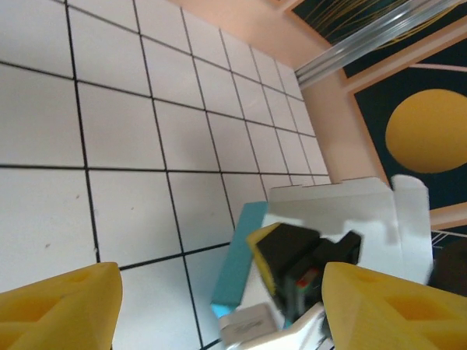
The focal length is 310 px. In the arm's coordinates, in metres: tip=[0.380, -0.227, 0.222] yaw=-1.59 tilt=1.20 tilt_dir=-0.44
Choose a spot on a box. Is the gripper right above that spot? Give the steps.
Box: at (342, 210)
Where the gripper would land: (6, 321)
Offset right in the image ≈ 0.262 m
Offset up in the image ≈ 0.121 m
Image right, in the arm's axes = (cos(yaw), sin(yaw)) = (cos(-1.59), sin(-1.59)) = (-0.019, -1.000)
Image up, in the arm's axes = (-sin(yaw), cos(yaw)) = (1.000, -0.019)
Move = offset right * image right + offset up * image up = 0.262 * (-0.019, -1.000) + 0.121 * (1.000, -0.019) = (0.116, -0.264) m
New position = tip + move = (0.380, -0.227) + (0.116, -0.264) = (0.496, -0.491) m
Distance to move = sqrt(0.116^2 + (-0.264)^2) = 0.288 m
Lined up (within 0.02 m)? 0.288 >= 0.02, so no
